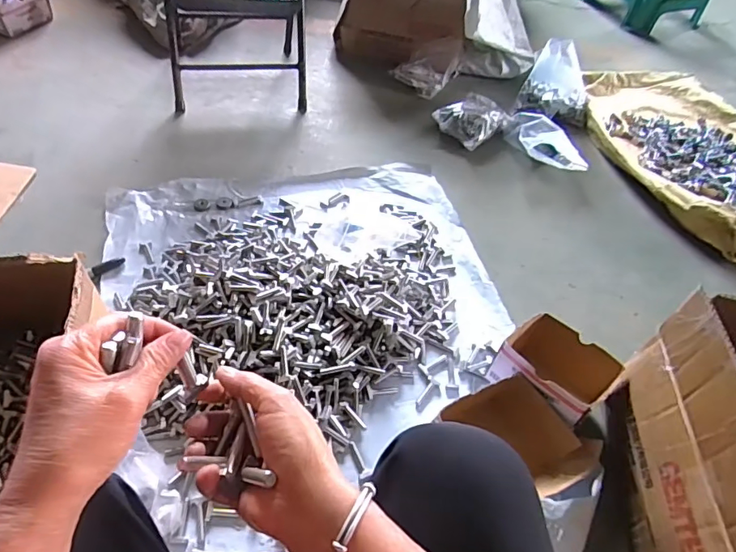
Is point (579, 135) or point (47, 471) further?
point (579, 135)

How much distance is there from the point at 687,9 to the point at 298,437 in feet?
7.331

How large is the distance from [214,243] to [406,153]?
1.759 feet

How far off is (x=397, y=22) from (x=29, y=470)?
4.603 feet

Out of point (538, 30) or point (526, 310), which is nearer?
point (526, 310)

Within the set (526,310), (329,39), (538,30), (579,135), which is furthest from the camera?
(538,30)

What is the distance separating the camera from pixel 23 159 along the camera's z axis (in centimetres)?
100.1

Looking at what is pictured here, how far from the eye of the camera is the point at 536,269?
0.991 metres

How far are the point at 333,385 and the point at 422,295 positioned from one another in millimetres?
239

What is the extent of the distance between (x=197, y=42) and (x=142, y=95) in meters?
0.285

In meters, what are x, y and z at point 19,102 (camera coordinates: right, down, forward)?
(-0.855, -0.426, 1.142)

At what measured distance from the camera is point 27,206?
918 millimetres

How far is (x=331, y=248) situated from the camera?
35.95 inches

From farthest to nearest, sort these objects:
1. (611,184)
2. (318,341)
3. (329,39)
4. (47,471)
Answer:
(329,39) > (611,184) > (318,341) > (47,471)

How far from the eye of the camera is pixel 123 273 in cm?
85.2

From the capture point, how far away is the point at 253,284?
2.504 feet

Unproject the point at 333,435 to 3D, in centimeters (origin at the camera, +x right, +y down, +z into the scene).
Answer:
(-5.1, 23.0, 70.1)

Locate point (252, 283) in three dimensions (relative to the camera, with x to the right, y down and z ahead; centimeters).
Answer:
(-18.5, 1.2, 76.4)

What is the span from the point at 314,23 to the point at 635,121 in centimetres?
100.4

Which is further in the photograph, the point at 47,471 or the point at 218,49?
the point at 218,49

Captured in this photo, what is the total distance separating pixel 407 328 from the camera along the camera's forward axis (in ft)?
2.706

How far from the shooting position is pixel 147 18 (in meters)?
1.348

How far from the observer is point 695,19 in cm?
184.5
